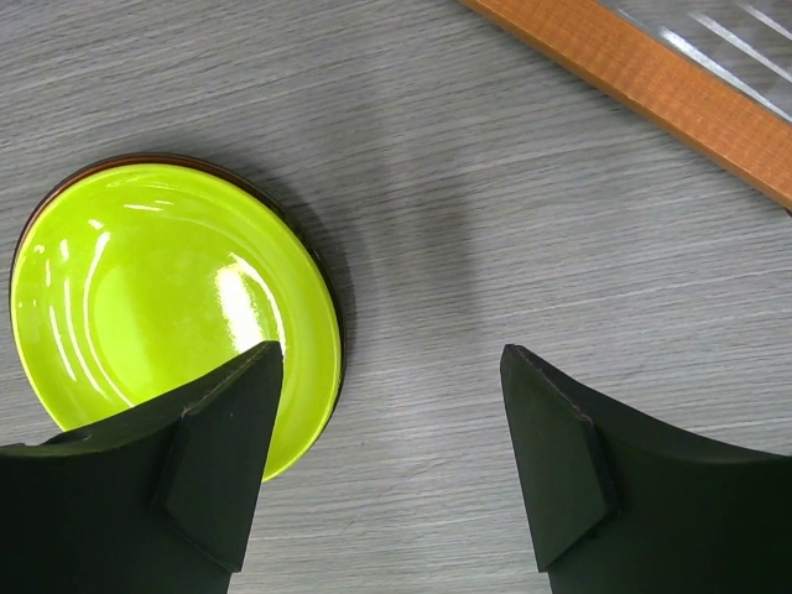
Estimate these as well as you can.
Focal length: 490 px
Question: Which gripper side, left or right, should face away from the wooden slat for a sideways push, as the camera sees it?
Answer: left

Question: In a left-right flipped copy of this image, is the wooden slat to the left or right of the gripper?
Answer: left

